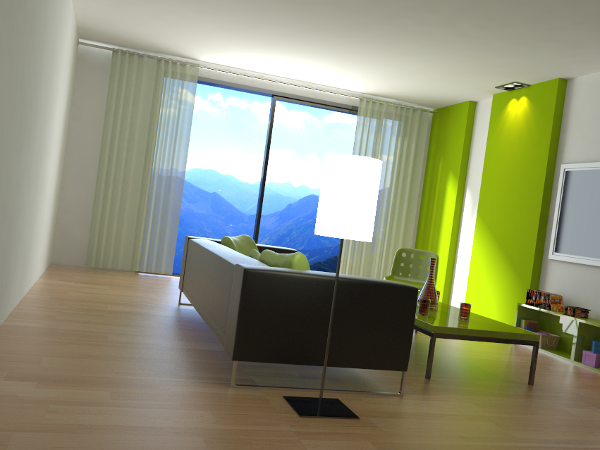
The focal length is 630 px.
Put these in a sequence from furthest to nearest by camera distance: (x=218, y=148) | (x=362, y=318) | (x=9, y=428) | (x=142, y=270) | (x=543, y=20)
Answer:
(x=218, y=148) > (x=142, y=270) > (x=543, y=20) > (x=362, y=318) > (x=9, y=428)

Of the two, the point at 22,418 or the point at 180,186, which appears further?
the point at 180,186

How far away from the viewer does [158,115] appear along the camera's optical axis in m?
7.44

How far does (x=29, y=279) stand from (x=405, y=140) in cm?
511

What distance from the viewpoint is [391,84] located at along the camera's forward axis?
7.43m

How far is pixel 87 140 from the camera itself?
732 cm

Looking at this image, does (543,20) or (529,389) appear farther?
(543,20)

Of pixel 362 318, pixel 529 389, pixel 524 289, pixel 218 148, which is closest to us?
pixel 362 318

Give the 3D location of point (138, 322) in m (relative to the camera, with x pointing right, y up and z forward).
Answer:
(-1.18, -0.72, 4.55)

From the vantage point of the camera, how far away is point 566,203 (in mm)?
6027

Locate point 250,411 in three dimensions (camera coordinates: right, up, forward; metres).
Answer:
(-0.23, -0.86, 2.88)

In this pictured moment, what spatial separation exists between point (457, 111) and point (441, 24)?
3033mm

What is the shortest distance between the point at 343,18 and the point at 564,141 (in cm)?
259

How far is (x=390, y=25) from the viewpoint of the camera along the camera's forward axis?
5.31 meters

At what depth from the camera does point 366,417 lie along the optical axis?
304cm

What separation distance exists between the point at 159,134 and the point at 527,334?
16.0 ft

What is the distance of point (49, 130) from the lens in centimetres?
530

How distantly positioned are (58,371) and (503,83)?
5460mm

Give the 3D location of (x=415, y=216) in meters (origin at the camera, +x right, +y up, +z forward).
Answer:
(1.59, 0.12, 8.63)

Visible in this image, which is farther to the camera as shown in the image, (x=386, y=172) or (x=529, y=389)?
(x=386, y=172)

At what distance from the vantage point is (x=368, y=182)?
9.70ft

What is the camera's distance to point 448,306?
206 inches

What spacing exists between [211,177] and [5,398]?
11.5 meters
